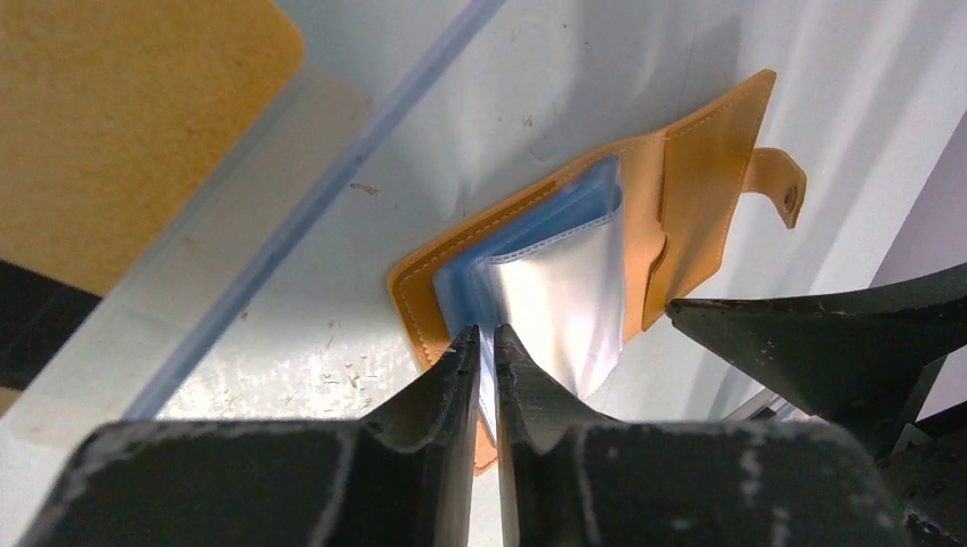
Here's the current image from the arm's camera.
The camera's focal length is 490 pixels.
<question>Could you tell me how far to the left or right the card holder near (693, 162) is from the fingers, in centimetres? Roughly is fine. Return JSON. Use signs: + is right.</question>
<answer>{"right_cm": 8}</answer>
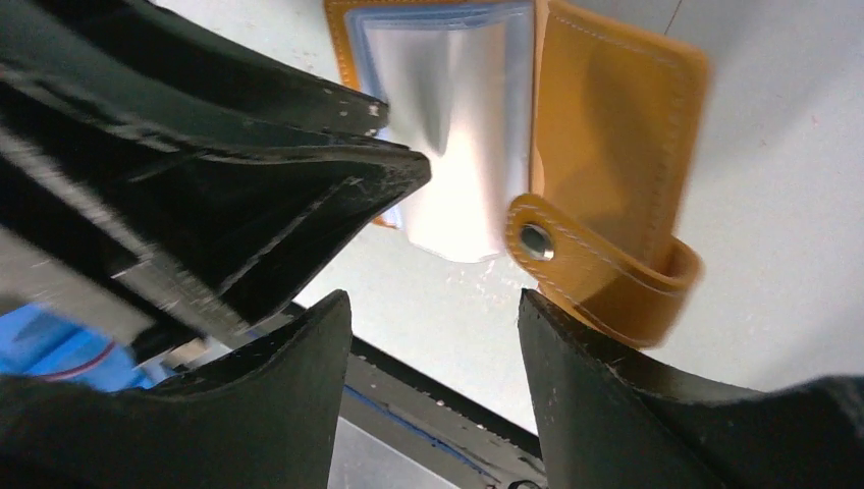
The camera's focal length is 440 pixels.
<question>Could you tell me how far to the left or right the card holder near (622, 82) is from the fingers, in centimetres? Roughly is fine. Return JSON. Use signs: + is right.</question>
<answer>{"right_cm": 5}</answer>
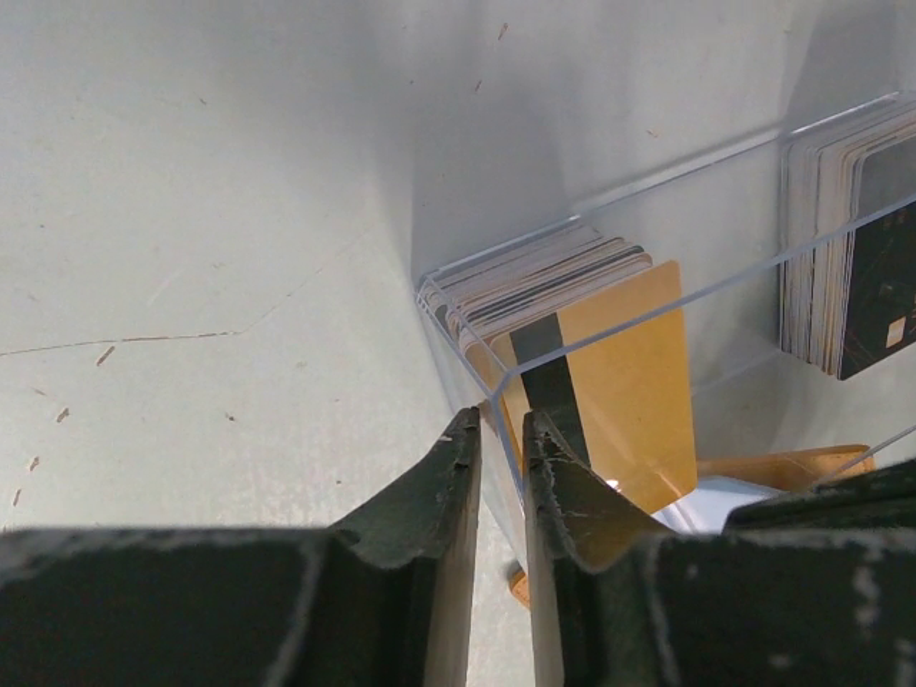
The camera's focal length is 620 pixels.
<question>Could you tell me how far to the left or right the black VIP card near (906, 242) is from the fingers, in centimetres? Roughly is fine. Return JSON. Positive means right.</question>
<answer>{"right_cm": 14}</answer>
